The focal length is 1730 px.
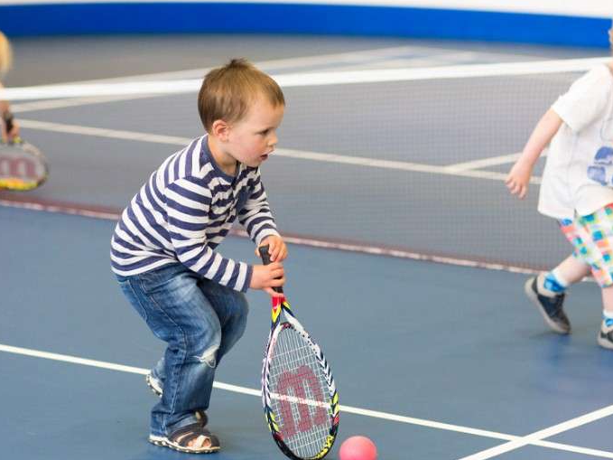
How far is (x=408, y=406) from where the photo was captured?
5.32 m

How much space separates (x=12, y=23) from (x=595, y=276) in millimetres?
10517

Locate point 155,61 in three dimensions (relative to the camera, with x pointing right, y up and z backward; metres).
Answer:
(-1.22, 1.37, -14.00)

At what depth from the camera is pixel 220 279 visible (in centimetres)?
464

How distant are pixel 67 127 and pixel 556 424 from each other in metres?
5.99

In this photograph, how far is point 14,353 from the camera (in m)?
5.77

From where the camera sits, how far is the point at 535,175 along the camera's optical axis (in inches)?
370

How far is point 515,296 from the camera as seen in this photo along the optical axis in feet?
22.1

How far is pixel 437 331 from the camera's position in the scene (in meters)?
6.19

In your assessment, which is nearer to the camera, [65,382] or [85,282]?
[65,382]

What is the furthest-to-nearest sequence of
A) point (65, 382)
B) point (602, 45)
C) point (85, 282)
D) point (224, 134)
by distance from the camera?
1. point (602, 45)
2. point (85, 282)
3. point (65, 382)
4. point (224, 134)

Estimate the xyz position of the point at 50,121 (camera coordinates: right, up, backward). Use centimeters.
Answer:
(-162, 68, -1085)

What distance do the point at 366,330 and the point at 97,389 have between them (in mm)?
1164

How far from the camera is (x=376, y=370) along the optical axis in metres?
5.69

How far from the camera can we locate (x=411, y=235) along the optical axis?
25.5ft

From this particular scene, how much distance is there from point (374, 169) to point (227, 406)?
169 inches

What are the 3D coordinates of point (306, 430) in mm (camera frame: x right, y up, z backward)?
(0, -551, -4768)

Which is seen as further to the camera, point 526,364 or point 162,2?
point 162,2

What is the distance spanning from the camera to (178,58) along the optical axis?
1418cm

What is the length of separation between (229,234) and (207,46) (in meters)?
7.45

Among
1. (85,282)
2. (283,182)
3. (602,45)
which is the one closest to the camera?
(85,282)

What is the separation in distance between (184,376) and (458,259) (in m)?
2.62

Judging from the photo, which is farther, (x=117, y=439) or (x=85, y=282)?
(x=85, y=282)
